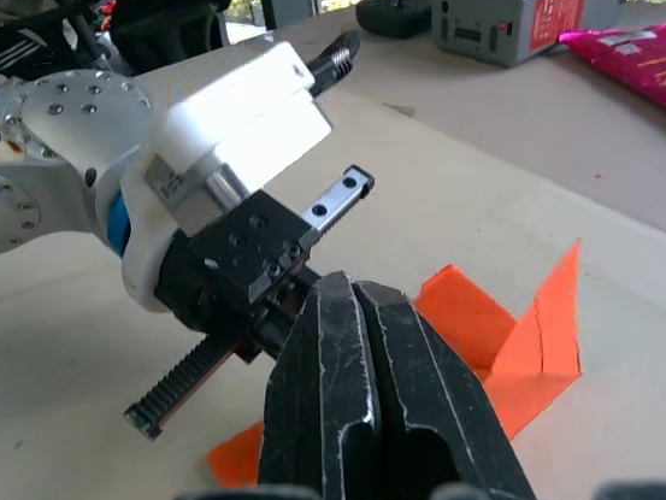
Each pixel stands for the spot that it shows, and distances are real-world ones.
spatial distance the point at (377, 360) to the point at (176, 306) ... 11 centimeters
depth at the point at (602, 270) ... 24 centimeters
real distance the point at (602, 270) to the point at (426, 296) ... 9 centimeters
